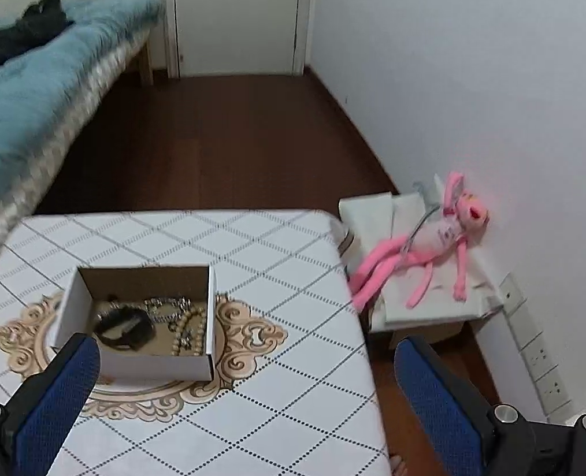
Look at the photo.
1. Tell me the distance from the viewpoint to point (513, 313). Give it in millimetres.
710
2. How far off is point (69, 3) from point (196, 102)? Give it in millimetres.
958
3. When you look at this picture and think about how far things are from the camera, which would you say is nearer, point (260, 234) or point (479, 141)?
point (260, 234)
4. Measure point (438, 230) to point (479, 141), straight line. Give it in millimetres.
251
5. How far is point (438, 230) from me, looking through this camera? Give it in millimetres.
840
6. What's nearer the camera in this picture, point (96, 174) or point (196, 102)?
point (96, 174)
